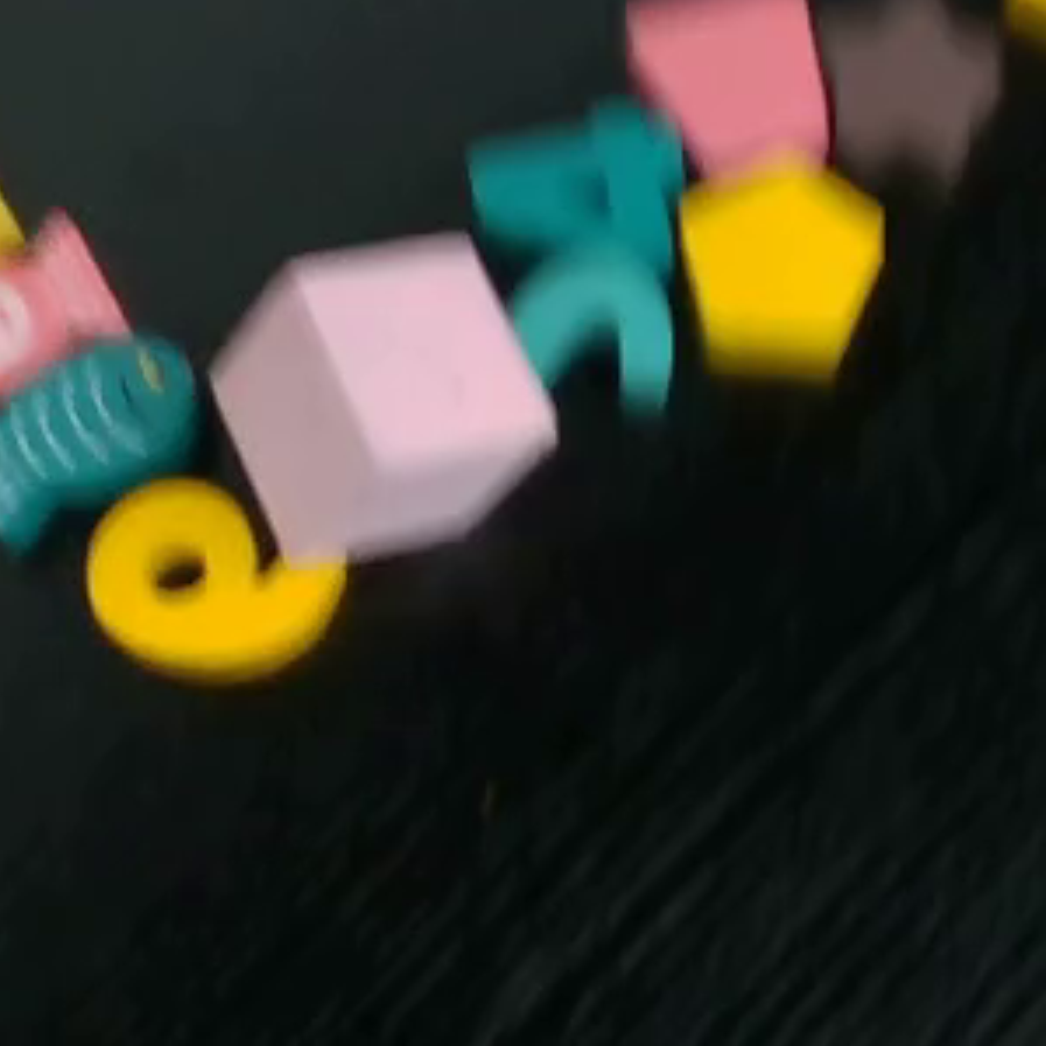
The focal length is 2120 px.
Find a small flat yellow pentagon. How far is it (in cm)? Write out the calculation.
Location: (785, 267)
Edge pixels: (781, 166), (781, 379)
Apparent size = 379 − 166 = 213 px
Actual size ≈ 3.6 cm
Depth = focal length × actual size / apparent size = 2120 × 3.6 / 213 = 35.8 cm
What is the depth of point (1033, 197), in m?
0.377
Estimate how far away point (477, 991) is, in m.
0.327
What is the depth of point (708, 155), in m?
0.365
